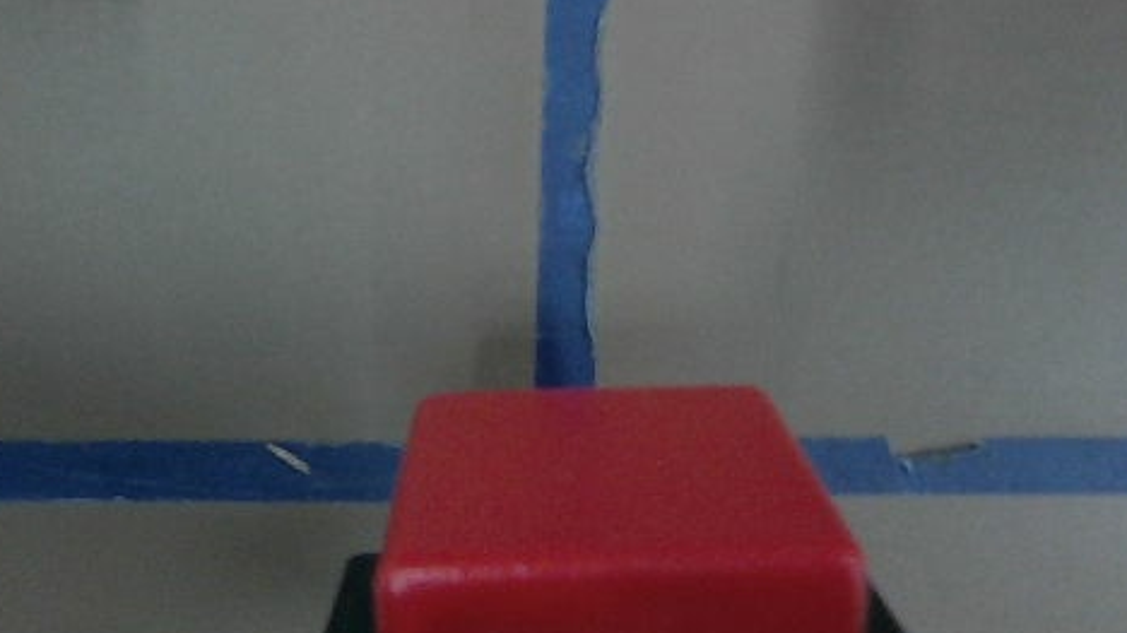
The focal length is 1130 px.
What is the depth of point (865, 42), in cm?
17.8
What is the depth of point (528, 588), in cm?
11.4
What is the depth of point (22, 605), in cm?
18.5
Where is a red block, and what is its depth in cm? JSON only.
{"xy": [624, 578], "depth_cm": 11.4}
